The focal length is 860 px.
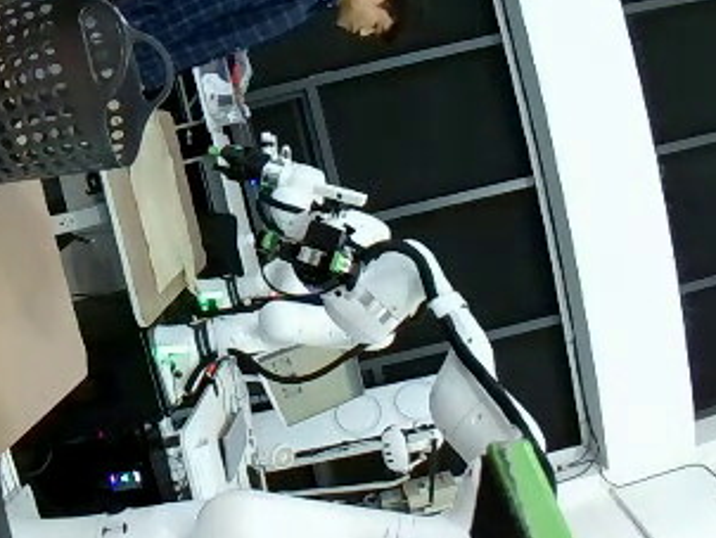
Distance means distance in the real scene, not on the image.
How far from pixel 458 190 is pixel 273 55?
1.338m

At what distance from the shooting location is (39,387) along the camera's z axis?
1.013 metres

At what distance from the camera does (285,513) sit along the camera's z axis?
984 millimetres

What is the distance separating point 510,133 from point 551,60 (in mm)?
539

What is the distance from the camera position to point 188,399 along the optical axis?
230.7 cm

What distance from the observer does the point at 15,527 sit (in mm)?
1070

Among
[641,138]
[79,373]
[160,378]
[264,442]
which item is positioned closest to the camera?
[79,373]

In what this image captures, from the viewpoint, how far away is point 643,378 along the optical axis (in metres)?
4.931

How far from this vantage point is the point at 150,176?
2400 millimetres

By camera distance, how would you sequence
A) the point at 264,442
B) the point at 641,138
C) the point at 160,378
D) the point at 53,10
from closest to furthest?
1. the point at 53,10
2. the point at 160,378
3. the point at 264,442
4. the point at 641,138

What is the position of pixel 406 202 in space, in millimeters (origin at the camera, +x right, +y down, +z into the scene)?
(288, -386, 5037)

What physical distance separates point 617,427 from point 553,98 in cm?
197.0

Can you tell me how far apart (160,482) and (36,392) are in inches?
75.08

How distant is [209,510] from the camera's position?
3.289 feet

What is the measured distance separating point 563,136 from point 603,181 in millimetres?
347

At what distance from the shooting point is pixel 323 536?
977mm

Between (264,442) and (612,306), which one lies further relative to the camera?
(612,306)

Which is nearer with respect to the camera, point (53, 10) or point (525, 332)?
point (53, 10)

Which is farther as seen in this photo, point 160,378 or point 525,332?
point 525,332

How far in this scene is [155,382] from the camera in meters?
2.049

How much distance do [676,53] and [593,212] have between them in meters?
1.047

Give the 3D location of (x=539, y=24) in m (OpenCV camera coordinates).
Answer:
(1.032, -1.341, 4.601)

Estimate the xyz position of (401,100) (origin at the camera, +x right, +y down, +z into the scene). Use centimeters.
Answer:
(26.5, -97.5, 494.6)
